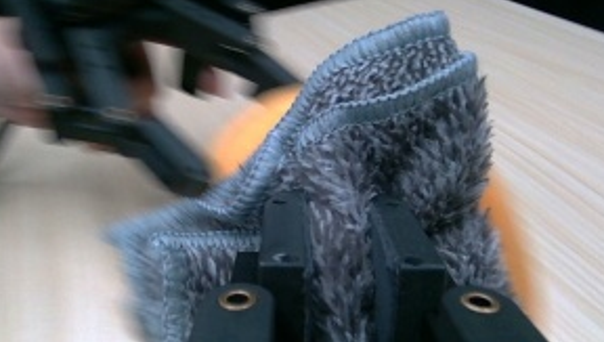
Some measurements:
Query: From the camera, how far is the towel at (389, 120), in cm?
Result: 9.5
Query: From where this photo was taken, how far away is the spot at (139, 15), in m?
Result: 0.216
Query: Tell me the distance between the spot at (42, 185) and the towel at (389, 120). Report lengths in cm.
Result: 30.3
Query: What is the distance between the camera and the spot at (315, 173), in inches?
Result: 3.8
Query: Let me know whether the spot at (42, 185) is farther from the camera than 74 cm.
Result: no
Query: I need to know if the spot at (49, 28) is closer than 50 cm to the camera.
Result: yes
